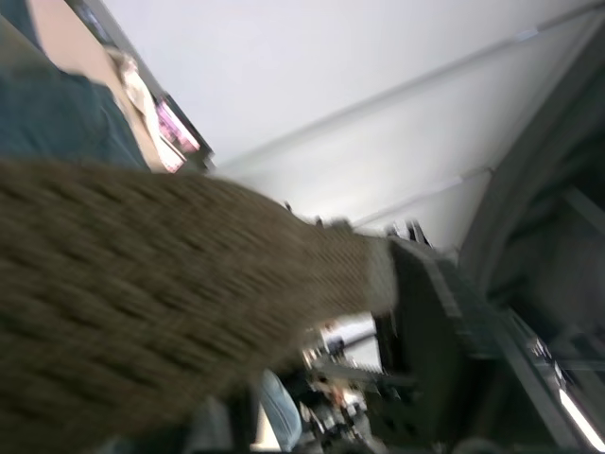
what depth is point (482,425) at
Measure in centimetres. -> 6.4 centimetres
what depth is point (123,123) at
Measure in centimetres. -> 50.4 centimetres
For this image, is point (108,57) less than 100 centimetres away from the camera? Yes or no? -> Yes
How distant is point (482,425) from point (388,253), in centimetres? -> 3.8 centimetres
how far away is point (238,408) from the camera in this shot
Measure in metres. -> 0.055 metres
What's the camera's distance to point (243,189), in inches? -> 2.4 inches
